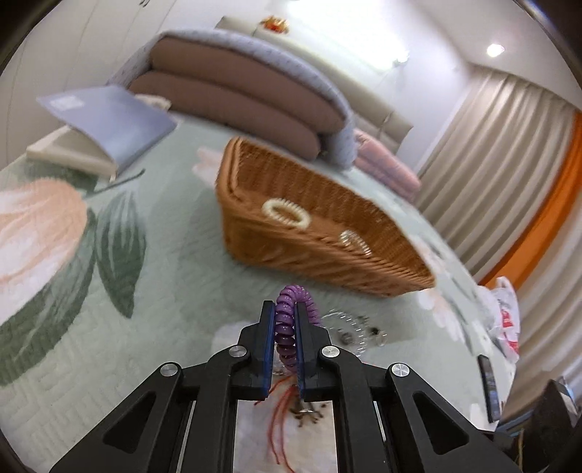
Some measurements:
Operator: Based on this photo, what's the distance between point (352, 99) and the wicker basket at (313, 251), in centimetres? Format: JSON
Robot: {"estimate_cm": 182.9}
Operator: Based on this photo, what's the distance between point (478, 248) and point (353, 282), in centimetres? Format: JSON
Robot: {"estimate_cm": 182.7}
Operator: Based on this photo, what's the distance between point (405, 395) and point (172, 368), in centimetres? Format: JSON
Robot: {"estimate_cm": 7.7}
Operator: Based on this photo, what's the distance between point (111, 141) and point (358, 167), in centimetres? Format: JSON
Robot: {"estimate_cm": 131.6}
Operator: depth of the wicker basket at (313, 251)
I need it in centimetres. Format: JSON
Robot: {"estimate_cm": 16.0}
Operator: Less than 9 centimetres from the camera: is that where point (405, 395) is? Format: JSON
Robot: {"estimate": true}
